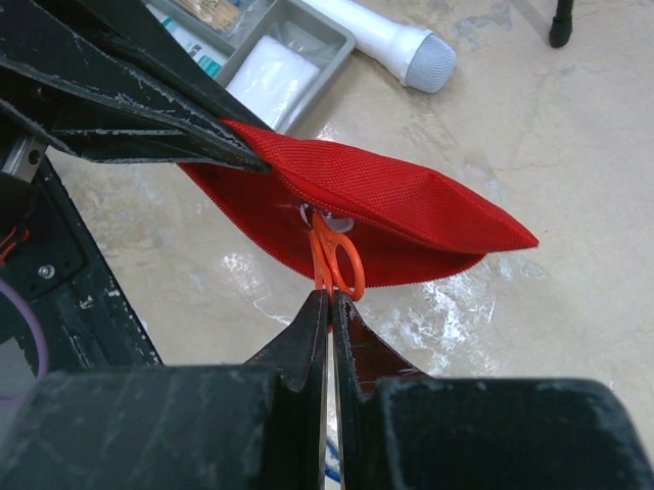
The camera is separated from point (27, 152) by 6.0in.
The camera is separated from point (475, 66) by 14.9in.
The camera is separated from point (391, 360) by 3.2in.
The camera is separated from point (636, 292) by 13.5in.
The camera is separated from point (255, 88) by 14.6in.
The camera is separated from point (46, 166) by 16.0in.
